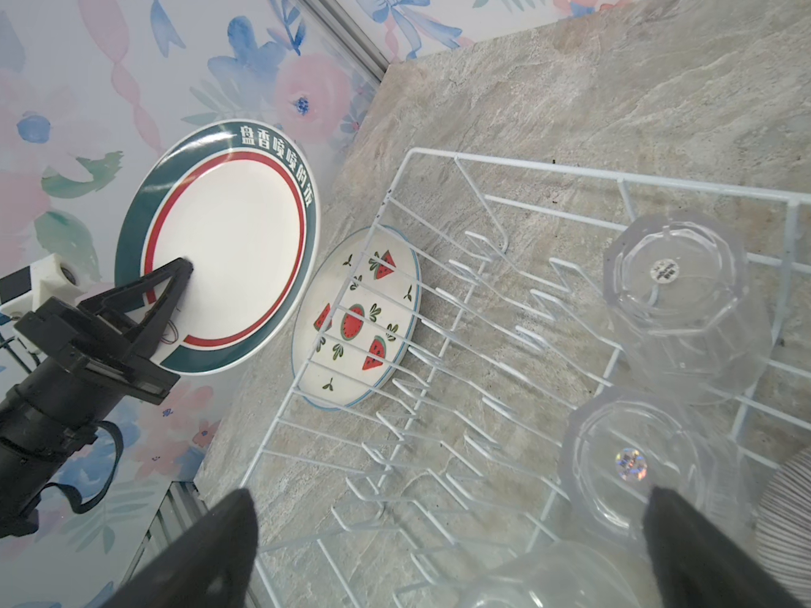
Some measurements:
If the dish rack located at (x=407, y=489) were picked up and set down at the plate located at (x=227, y=201), it would have traveled across the image to the left.
Vertical direction in the photo, the plate located at (x=227, y=201) to the dish rack located at (x=407, y=489): down.
